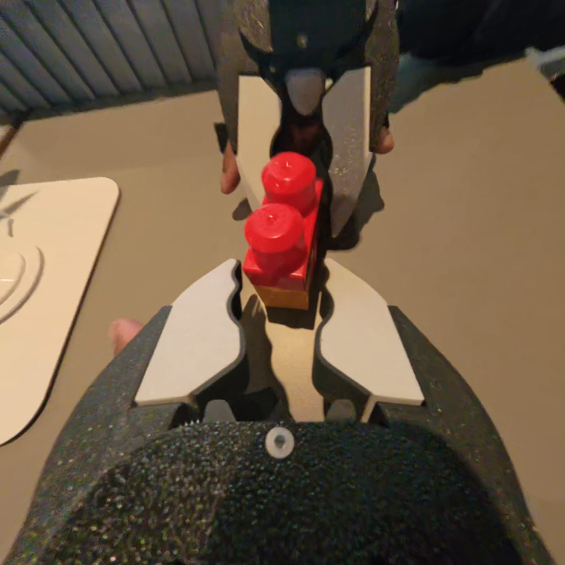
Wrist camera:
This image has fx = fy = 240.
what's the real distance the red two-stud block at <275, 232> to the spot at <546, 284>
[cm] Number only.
18

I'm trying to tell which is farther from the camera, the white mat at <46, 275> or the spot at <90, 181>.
spot at <90, 181>

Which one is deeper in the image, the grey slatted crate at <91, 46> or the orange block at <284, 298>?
grey slatted crate

